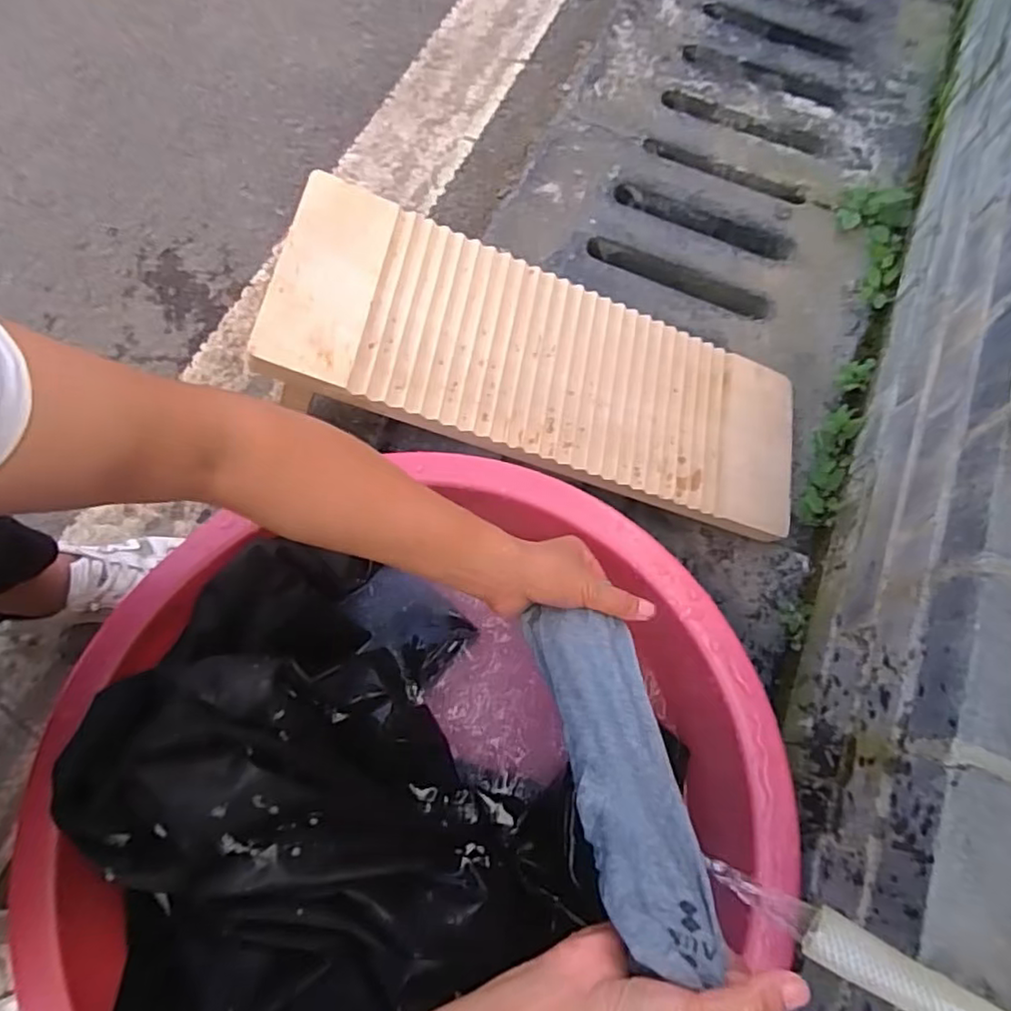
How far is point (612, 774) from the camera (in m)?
0.39
